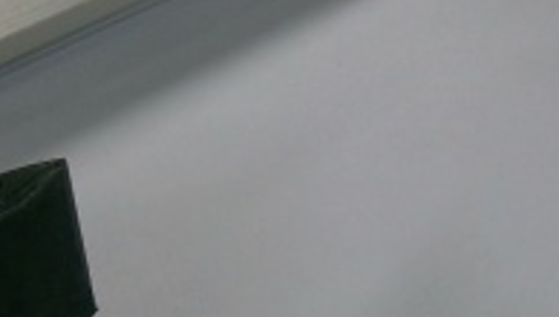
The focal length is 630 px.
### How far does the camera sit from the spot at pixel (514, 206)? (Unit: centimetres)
~19.5 centimetres.

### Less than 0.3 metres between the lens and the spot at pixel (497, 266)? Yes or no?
Yes.

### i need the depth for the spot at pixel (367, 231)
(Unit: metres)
~0.190 metres.

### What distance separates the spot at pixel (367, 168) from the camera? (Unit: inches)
~8.1 inches.

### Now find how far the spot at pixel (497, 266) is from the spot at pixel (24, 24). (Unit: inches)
~7.2 inches.

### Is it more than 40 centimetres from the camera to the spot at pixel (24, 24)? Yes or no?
No.

